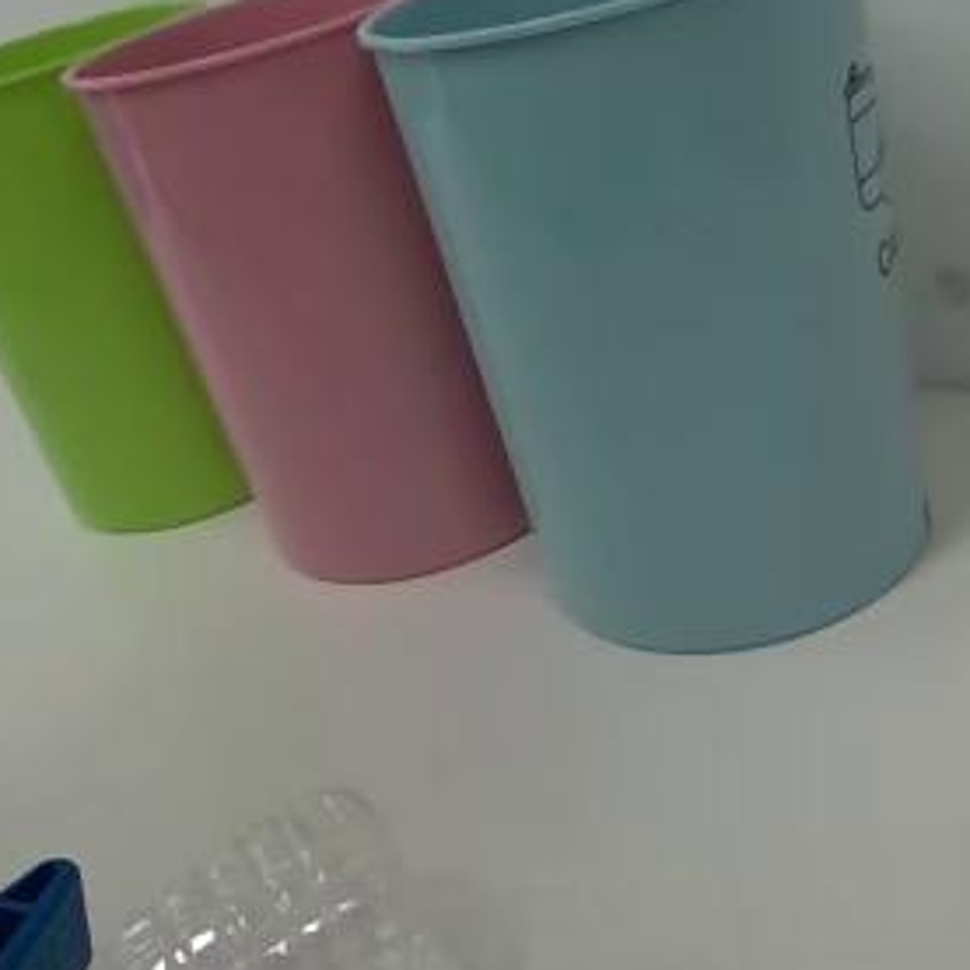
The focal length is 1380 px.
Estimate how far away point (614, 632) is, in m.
0.50
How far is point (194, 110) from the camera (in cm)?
48.5
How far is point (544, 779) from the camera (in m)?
0.45
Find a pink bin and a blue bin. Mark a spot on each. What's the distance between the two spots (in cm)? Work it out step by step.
Pink bin: pixel (267, 180), depth ≈ 49.7 cm
Blue bin: pixel (667, 225), depth ≈ 40.8 cm
Difference across the image ≈ 14.3 cm
Depth difference = 49.7 − 40.8 = 8.9 cm
Total distance = √(difference across the image² + depth difference²) = √(14.3² + 8.9²) = 16.8 cm
